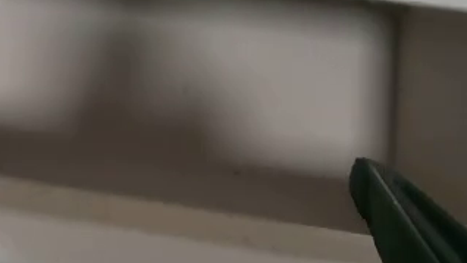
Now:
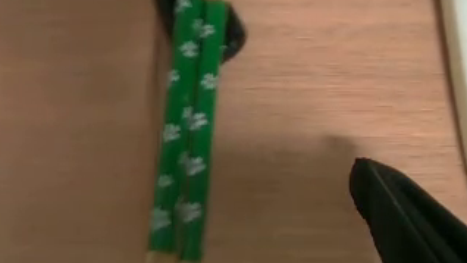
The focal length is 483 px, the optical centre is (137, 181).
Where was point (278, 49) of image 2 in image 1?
out of view
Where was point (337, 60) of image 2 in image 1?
out of view
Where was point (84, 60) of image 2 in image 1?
out of view
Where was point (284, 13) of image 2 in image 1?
out of view
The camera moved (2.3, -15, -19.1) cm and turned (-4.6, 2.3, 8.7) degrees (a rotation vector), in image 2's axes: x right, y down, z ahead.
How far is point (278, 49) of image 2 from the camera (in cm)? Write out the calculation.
In image 1: out of view, so can't triangulate
Estimated depth ≈ 15.8 cm
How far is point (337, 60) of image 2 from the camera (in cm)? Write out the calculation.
In image 1: out of view, so can't triangulate
Estimated depth ≈ 15.7 cm
